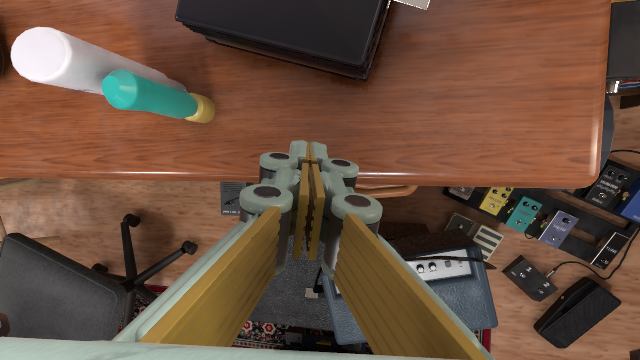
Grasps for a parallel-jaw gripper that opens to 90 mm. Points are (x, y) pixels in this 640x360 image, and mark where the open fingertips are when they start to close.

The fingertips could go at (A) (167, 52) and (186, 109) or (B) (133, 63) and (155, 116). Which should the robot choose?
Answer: B

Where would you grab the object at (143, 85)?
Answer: [[134, 122], [145, 64]]

